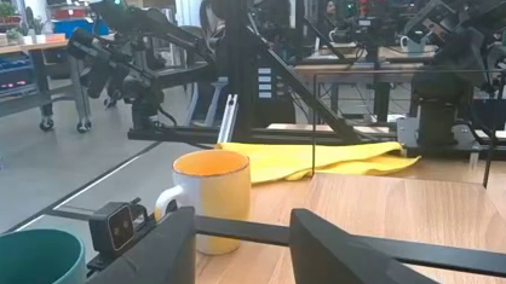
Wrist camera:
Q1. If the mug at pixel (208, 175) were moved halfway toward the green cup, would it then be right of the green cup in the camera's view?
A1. Yes

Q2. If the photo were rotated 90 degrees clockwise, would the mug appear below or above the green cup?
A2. Below

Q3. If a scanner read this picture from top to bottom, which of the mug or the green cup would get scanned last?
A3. The green cup

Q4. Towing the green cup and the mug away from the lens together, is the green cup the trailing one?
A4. Yes

